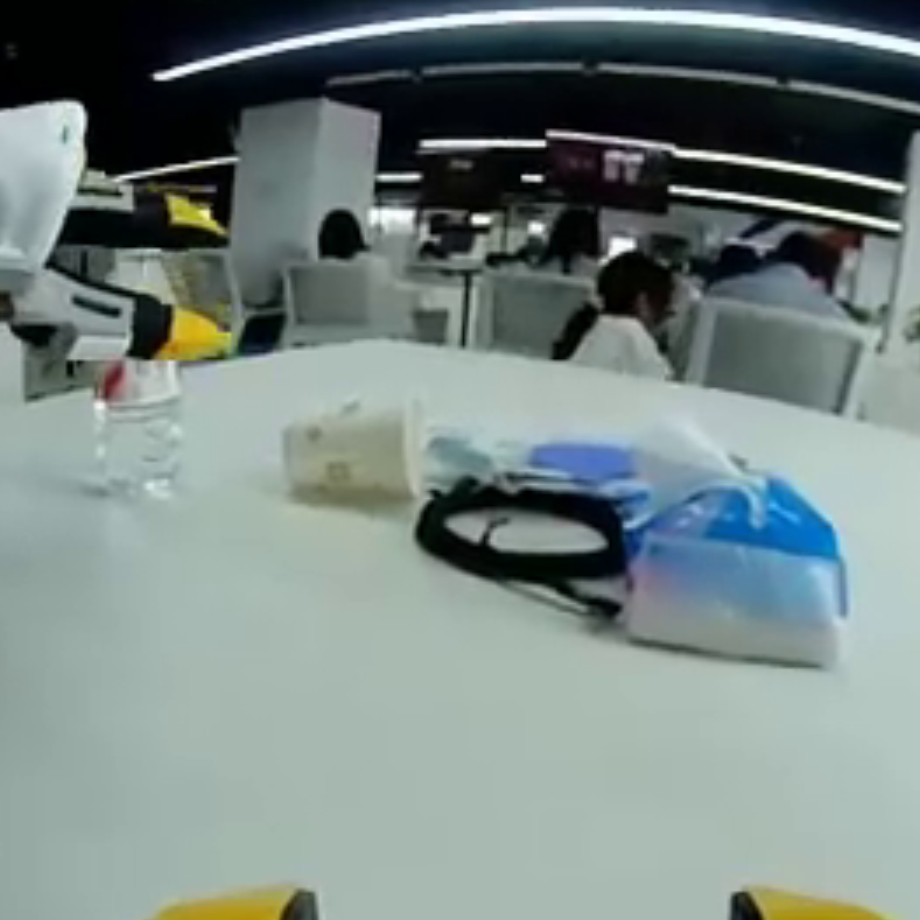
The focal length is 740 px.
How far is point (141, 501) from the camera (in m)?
0.456
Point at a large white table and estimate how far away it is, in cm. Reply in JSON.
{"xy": [477, 767], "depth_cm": 24.3}
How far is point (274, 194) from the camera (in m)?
4.707
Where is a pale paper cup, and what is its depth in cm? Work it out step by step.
Location: (348, 456)
Opposite edges: (285, 454), (421, 454)
Size in the image = 421 − 285 = 136 px
Actual size ≈ 8.8 cm
Depth = focal length × actual size / size in the image = 740 × 8.8 / 136 = 47.9 cm
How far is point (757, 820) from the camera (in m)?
0.224
